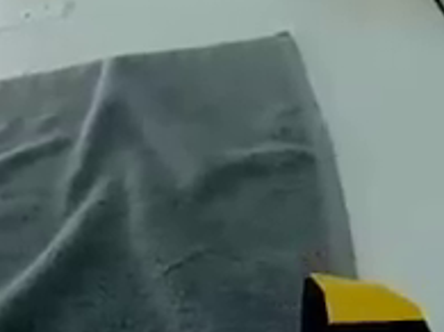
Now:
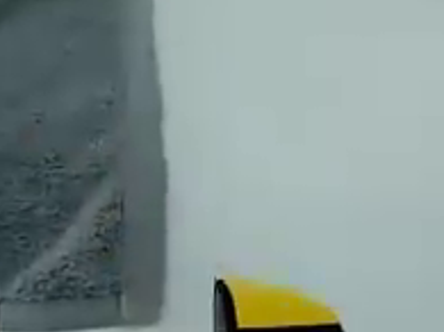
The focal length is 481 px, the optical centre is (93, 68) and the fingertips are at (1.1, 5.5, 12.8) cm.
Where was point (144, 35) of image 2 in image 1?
[336, 198]
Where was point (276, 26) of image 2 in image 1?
[431, 186]
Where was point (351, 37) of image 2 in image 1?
out of view
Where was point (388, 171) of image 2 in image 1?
out of view
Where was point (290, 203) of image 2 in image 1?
out of view
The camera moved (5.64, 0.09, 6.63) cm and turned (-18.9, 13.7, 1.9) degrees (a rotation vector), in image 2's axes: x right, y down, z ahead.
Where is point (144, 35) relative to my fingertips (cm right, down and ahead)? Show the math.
In image 1: (336, 198)
Lens distortion: too large to triangulate
Estimated depth ≈ 22.5 cm
Right of the camera = (x - centre x) × depth / focal length = (144 - 93) × 22.5 / 481 = 2.4 cm
Down from the camera = (y - centre y) × depth / focal length = (35 - 68) × 22.5 / 481 = -1.5 cm
From the fingertips = (right, down, depth) - fingertips = (2.4, -1.5, 22.5) - (1.1, 5.5, 12.8) = (1.3, -7.0, 9.7) cm
Between the fingers? no
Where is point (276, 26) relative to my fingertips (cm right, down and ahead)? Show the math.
In image 1: (431, 186)
Lens distortion: too large to triangulate
Estimated depth ≈ 21.7 cm
Right of the camera ≈ 8.7 cm
Down from the camera ≈ -2.0 cm
From the fingertips = (right, down, depth) - fingertips = (8.7, -2.0, 21.7) - (1.1, 5.5, 12.8) = (7.6, -7.5, 8.9) cm
Between the fingers? no
